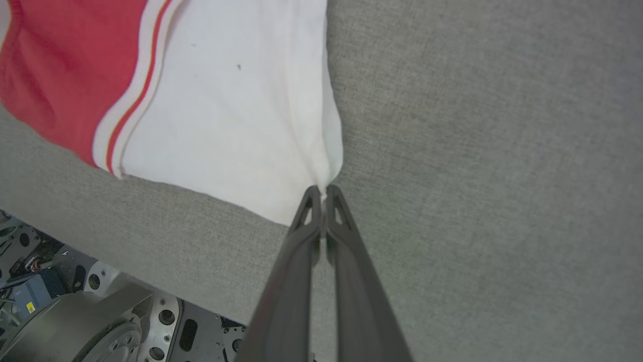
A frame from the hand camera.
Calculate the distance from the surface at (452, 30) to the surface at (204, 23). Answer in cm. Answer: 12.3 cm
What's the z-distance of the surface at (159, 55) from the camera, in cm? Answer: 12.4 cm
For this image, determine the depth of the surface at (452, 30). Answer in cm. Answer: 11.8 cm
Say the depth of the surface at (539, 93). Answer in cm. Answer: 11.7 cm
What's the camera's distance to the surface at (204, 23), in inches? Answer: 4.7 in
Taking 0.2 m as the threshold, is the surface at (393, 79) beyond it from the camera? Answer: No
